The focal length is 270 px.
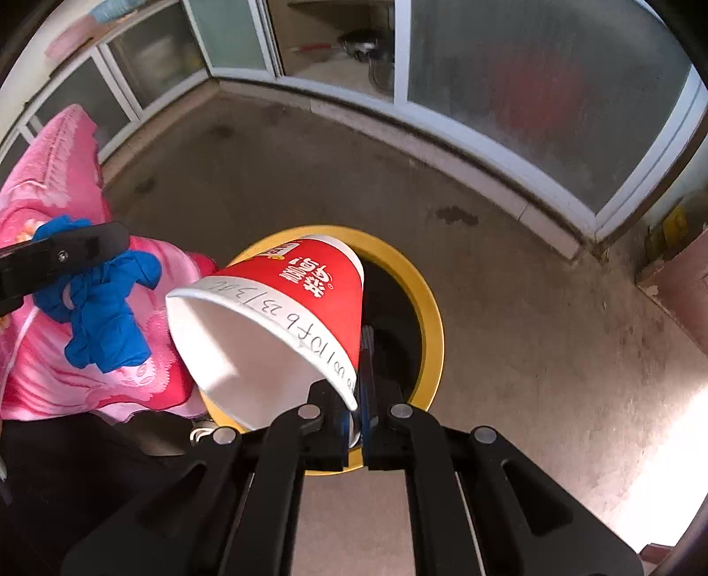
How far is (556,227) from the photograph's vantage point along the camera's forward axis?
0.54 meters

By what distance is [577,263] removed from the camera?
0.56 m

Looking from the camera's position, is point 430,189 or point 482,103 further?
point 430,189

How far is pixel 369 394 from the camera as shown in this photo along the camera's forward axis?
0.09 metres

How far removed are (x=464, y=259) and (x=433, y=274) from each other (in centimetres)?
8.8

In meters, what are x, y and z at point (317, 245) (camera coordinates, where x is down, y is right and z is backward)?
(-0.023, -0.019, -0.145)

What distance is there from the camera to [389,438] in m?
0.07

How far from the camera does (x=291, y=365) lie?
0.463 feet

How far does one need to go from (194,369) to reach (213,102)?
1.51m

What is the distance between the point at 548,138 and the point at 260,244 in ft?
1.88

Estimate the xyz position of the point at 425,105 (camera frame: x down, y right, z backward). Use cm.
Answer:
(-45.1, 17.7, -54.9)

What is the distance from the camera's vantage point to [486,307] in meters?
0.55

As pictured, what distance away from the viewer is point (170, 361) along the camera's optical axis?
0.861 ft

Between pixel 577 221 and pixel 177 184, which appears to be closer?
pixel 577 221

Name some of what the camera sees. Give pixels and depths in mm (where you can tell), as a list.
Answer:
- bin (425, 310): 281 mm
- pink flowered cloth (53, 199)
- glove (105, 306)

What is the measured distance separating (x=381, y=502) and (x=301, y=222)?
668 mm

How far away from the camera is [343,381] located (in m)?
0.09

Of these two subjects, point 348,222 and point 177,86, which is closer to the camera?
point 348,222
